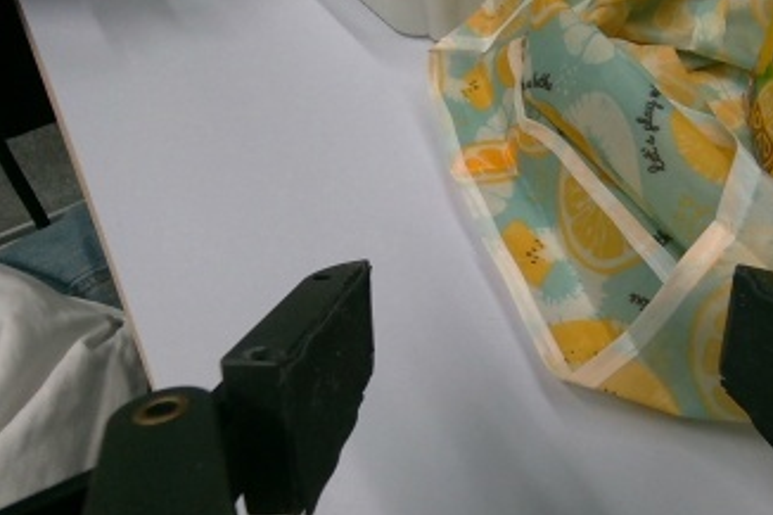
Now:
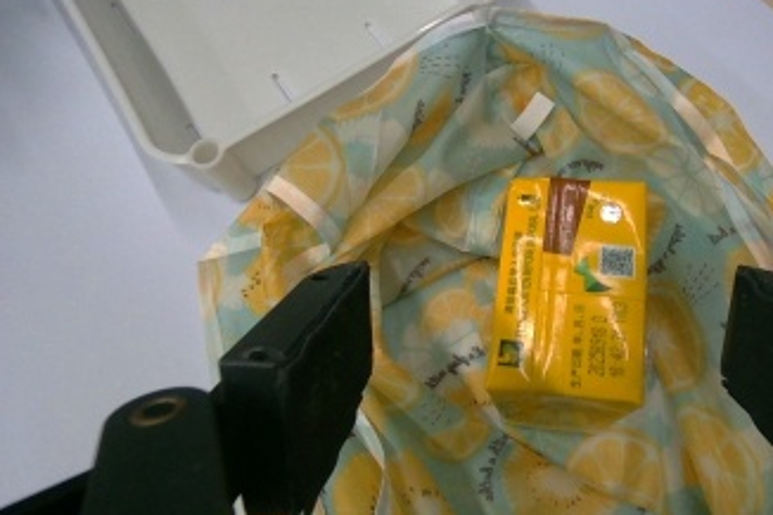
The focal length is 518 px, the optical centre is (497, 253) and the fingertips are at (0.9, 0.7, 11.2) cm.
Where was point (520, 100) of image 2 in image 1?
out of view
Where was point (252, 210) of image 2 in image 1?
[475, 18]
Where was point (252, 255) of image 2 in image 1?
[472, 60]
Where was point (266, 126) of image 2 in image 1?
out of view
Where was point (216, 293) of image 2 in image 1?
[441, 84]
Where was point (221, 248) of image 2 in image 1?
[449, 41]
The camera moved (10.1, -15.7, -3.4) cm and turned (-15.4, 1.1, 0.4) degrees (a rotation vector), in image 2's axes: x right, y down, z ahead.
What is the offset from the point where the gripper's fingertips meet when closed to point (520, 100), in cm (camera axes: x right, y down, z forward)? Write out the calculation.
Same point in image 1: out of view, so can't triangulate
Depth by eye ~ 25.2 cm
Right of the camera = (x - centre x) * depth / focal length = (520 - 497) * 25.2 / 518 = 1.1 cm
Down from the camera = (y - centre y) * depth / focal length = (100 - 253) * 25.2 / 518 = -7.4 cm
Offset = (right, down, depth) - fingertips = (1.1, -7.4, 25.2) - (0.9, 0.7, 11.2) = (0.2, -8.1, 14.0) cm
Between the fingers? no
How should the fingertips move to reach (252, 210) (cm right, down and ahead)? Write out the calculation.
Same point in image 1: (475, 18)
Lens distortion: small
Without the rotation = (475, 18) rotated by (15.4, -1.1, -0.4) degrees = (457, -179)
Shift in y = -179 - 210 = -389 px
Pixels from centre = -179 - 253 = -432 px
Depth = (focal length * move down - pixels from centre * move ahead) / shift = (518 * (-15.7) - (-432) * (-3.4)) / (-389) = (-8132.6 - 1468.8) / (-389) = -9601.4 / (-389) = 24.7 cm
Right of the camera = (x - centre x) * depth / focal length = (252 - 497) * 24.7 / 518 = -11.7 cm
Down from the camera = (y - centre y) * depth / focal length = (210 - 253) * 24.7 / 518 = -2.1 cm
Offset = (right, down, depth) - fingertips = (-11.7, -2.1, 24.7) - (0.9, 0.7, 11.2) = (-12.6, -2.8, 13.5) cm
Between the fingers? no
